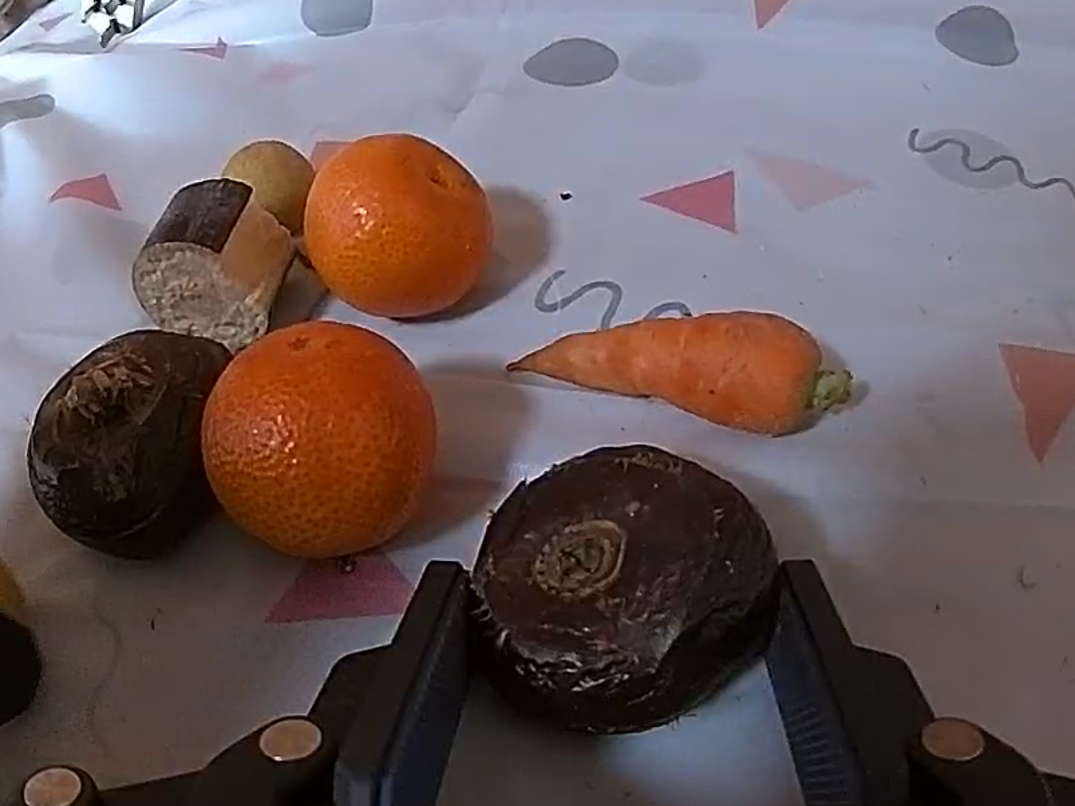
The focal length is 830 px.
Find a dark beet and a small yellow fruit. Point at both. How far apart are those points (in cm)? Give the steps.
Dark beet: at (624, 579), depth ≈ 10.5 cm
Small yellow fruit: at (275, 168), depth ≈ 18.5 cm
Difference across the image ≈ 11.3 cm
Depth difference = 18.5 - 10.5 = 8.0 cm
Straight-line distance = √(difference across the image² + depth difference²) = √(11.3² + 8.0²) = 13.8 cm
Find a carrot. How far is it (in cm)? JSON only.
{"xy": [728, 367], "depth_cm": 13.7}
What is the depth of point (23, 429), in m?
0.147
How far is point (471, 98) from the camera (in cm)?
23.8
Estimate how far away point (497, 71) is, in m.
0.249
